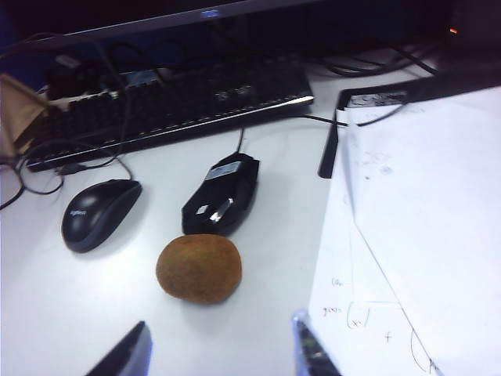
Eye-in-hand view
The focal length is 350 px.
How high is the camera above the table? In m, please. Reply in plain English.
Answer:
It's 0.266 metres up.
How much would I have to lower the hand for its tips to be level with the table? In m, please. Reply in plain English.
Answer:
The drop is 0.179 metres.
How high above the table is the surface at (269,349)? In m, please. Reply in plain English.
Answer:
Its height is 0.000 metres.
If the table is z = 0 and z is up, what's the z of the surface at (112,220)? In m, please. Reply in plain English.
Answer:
It's 0.015 metres up.
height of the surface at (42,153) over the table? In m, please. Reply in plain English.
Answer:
It's 0.024 metres up.
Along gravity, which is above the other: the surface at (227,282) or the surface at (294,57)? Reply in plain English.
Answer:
It's the surface at (294,57).
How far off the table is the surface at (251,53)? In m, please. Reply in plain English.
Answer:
Its height is 0.055 metres.
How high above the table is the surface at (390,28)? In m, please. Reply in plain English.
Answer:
It's 0.036 metres up.
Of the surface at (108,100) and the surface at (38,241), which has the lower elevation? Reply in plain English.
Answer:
The surface at (38,241) is lower.
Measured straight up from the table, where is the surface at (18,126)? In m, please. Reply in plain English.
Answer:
Its height is 0.046 metres.
